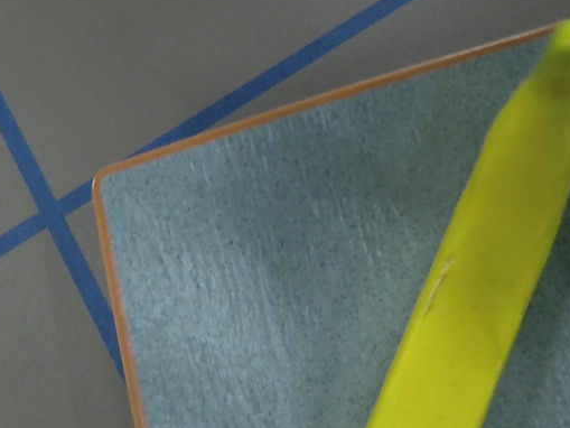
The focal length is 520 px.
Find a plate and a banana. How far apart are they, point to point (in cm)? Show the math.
Plate: pixel (249, 309), depth: about 20.4 cm
Banana: pixel (484, 309), depth: about 18.4 cm
Offset across the image: about 8.5 cm
Depth offset = 20.4 - 18.4 = 2.0 cm
Distance = sqrt(offset across the image^2 + depth offset^2) = sqrt(8.5^2 + 2.0^2) = 8.7 cm
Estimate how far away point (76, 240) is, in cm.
24.9
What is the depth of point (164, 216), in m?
0.22
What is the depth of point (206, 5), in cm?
27.1
